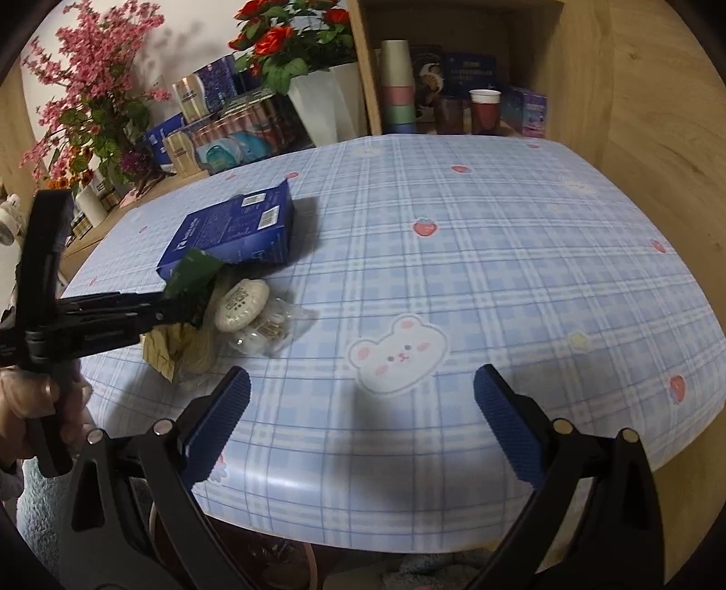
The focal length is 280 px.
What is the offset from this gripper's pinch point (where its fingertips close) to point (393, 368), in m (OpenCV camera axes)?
(0.019, 0.014, 0.048)

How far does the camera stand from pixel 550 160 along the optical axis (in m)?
0.362

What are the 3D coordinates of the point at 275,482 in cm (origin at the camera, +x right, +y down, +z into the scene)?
(-5.3, 11.5, 13.4)

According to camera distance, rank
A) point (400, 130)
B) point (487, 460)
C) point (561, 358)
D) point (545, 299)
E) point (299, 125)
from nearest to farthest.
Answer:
1. point (487, 460)
2. point (561, 358)
3. point (545, 299)
4. point (400, 130)
5. point (299, 125)

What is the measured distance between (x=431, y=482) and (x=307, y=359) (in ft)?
0.384

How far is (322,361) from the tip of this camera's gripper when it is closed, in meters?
0.067

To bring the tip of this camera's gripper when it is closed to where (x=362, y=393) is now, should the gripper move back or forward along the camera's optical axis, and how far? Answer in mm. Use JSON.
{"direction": "forward", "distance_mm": 39}

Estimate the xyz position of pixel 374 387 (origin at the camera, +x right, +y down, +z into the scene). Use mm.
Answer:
(7, 61, 170)

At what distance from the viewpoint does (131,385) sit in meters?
0.191

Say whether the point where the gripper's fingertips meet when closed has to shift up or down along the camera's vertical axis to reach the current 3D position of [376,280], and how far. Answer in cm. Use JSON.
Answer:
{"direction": "up", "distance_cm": 4.5}

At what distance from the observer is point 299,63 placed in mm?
352

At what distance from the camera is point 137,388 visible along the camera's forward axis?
0.618ft

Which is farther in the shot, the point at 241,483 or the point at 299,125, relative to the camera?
the point at 299,125

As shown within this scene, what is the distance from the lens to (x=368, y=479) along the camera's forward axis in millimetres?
131

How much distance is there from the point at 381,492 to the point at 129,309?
194mm

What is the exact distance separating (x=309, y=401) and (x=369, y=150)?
0.430 metres

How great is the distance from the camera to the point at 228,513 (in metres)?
0.126

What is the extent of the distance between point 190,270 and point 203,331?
52 mm

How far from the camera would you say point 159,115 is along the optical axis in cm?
73.3

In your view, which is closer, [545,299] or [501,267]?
[545,299]

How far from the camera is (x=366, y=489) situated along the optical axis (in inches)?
4.98

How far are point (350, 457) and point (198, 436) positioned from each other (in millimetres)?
101

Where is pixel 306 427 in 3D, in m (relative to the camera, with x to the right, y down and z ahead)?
(-0.036, 0.085, 0.157)

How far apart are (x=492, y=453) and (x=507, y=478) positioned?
1.9 centimetres

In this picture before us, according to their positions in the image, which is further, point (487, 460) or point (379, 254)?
point (379, 254)

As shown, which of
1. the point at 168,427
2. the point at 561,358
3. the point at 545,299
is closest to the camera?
the point at 168,427

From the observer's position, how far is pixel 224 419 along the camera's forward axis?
8.4cm
